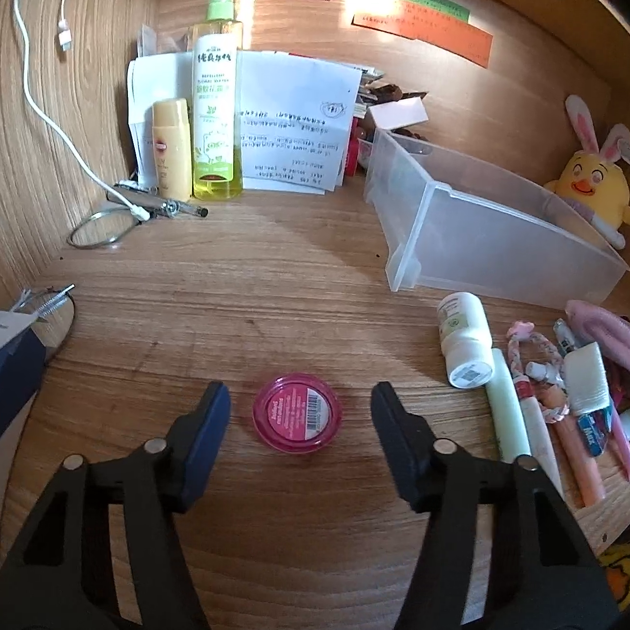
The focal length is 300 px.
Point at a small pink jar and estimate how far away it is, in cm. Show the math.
Position in the image: (297, 412)
Opposite edges: (257, 434), (335, 395)
Apparent span = sqrt((335 - 257)^2 + (434 - 395)^2) = 87 px
Real span: about 3.7 cm
Depth = focal length * real span / apparent span = 300 * 3.7 / 87 = 12.8 cm
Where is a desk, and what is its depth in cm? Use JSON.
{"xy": [252, 301], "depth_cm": 17.2}
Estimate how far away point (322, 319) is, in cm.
16.7
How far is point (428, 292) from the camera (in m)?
0.194
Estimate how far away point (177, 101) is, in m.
0.184
